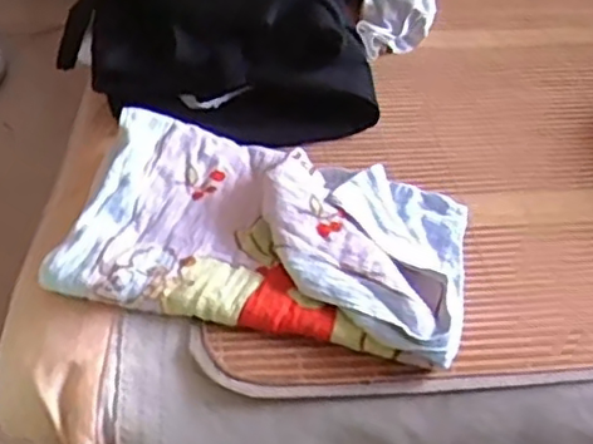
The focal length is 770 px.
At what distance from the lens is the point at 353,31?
2.695ft

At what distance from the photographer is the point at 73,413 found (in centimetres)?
52.3

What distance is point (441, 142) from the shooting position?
749 mm

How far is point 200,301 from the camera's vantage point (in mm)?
557

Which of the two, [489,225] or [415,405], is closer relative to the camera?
[415,405]

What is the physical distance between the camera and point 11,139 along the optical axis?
156.9 centimetres

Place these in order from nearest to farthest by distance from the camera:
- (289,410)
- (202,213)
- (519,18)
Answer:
(289,410)
(202,213)
(519,18)

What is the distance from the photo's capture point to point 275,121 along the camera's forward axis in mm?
749

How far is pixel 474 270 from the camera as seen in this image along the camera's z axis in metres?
0.632

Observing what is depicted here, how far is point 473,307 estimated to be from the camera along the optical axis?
0.599 metres

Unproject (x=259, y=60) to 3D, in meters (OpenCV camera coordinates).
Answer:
(-0.035, -0.155, 0.733)

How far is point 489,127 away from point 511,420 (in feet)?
1.096

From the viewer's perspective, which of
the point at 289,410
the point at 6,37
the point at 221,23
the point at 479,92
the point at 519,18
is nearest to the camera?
the point at 289,410

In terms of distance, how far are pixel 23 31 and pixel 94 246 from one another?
4.401 ft

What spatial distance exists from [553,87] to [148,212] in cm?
47.1

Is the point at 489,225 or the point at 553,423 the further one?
the point at 489,225

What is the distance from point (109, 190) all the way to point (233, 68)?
0.185 metres

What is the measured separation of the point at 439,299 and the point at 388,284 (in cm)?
4.2

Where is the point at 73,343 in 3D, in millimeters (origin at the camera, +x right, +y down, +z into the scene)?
(-158, 86, 545)

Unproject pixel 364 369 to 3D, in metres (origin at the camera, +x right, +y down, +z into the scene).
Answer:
(0.049, 0.105, 0.546)

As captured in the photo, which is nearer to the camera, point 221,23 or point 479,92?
point 221,23

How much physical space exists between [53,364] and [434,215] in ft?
1.094

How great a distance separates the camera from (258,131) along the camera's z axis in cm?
75.2
